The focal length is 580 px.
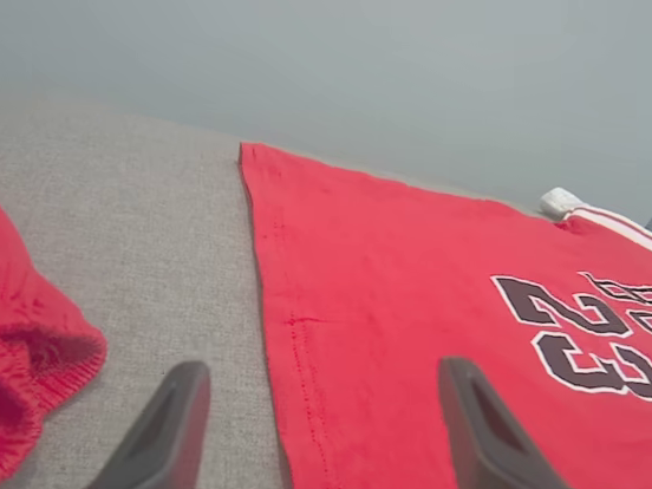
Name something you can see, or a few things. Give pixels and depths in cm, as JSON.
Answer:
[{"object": "garment", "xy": [581, 413], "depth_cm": 26.4}]

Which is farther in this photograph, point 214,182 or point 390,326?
point 214,182

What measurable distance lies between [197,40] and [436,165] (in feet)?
1.119

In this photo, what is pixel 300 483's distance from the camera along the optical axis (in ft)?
0.618

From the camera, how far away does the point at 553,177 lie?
84.1 centimetres

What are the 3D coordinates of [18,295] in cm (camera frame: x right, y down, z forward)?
(-9.9, 1.6, 18.7)

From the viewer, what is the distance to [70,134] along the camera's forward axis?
0.363m

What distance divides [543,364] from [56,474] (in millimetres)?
227

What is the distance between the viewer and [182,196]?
328 mm

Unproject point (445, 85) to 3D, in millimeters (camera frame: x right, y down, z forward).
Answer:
(150, -196, 762)

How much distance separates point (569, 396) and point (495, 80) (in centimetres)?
57.1

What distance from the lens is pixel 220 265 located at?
0.281m

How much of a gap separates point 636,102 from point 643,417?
2.084ft

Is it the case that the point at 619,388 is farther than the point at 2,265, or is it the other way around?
the point at 619,388

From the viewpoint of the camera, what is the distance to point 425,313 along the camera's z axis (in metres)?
0.295

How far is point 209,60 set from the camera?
0.727 meters

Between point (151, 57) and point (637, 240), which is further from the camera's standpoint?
point (151, 57)

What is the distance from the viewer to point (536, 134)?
0.806 metres
